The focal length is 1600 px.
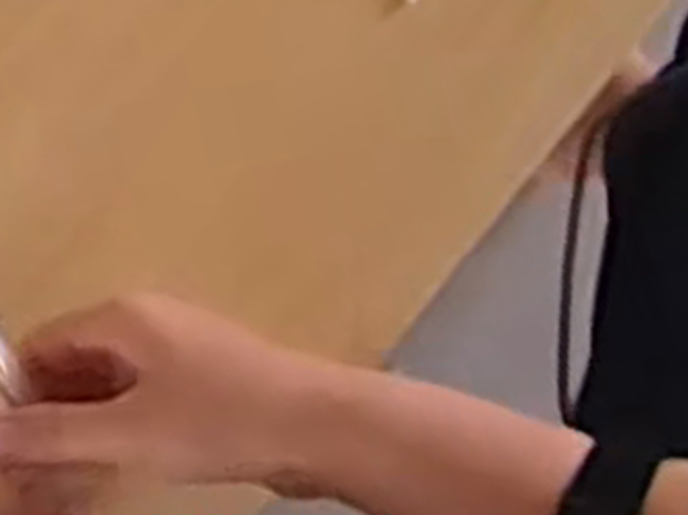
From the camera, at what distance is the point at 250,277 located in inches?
24.48

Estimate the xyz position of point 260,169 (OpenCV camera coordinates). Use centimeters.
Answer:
(-3.3, -3.5, 62.5)

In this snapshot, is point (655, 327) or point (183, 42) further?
point (655, 327)

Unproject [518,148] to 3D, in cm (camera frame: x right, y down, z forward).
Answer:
(7.0, -4.4, 64.4)

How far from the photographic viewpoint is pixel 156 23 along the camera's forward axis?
637 millimetres

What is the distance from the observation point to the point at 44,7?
0.64 meters

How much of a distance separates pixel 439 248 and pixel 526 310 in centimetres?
16.8

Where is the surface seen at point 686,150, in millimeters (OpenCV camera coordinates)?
(148, -46, 692)

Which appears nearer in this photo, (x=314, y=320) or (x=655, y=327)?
(x=314, y=320)

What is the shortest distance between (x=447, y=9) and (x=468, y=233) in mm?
95

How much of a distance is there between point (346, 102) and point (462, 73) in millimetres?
50

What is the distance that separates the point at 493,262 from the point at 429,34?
0.18 metres

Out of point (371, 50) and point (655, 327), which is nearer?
point (371, 50)

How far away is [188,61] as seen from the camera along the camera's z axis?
634mm

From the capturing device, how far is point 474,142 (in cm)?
64.2

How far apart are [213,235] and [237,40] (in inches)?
3.14

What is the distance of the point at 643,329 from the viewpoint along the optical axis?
2.367 ft

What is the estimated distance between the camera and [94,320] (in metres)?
0.55

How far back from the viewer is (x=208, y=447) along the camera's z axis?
51.6 centimetres

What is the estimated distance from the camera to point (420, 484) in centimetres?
50.0

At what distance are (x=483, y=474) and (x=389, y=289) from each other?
0.470 ft
